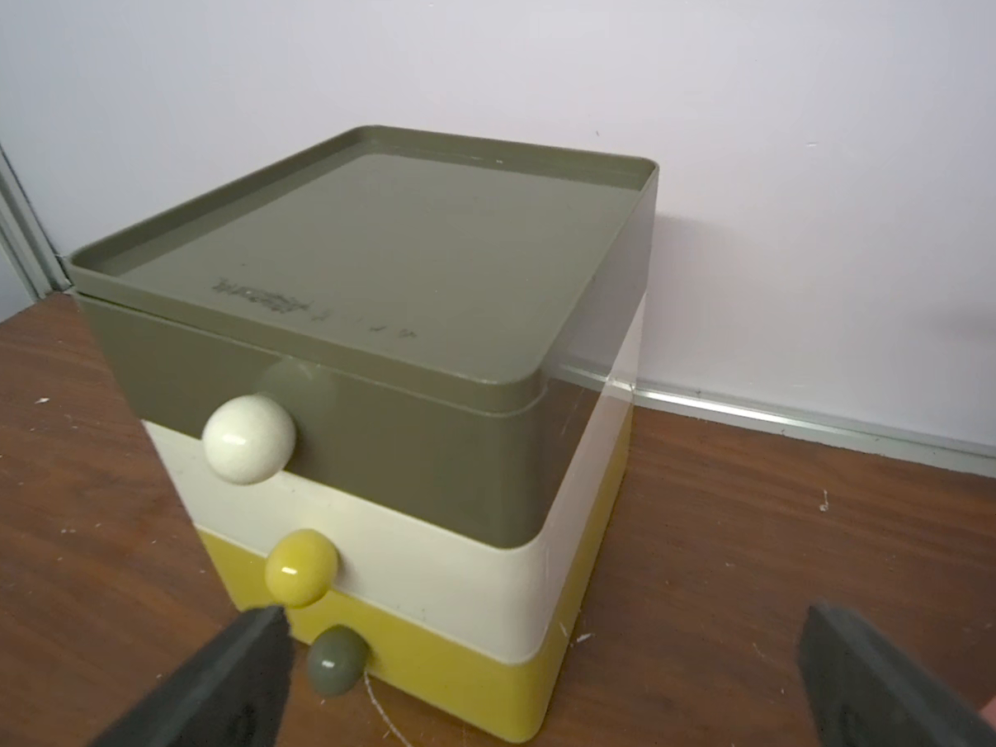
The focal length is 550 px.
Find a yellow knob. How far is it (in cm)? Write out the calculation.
Position in the image: (304, 560)
Edge pixels: (276, 544), (325, 593)
Size in the image = √((325 − 276)² + (593 − 544)²) = 69 px
Physical size ≈ 2.7 cm
Depth = focal length × physical size ÷ size in the image = 550 × 2.7 ÷ 69 = 21.5 cm
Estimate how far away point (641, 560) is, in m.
0.358
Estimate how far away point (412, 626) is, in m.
0.248
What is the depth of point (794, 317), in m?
0.414
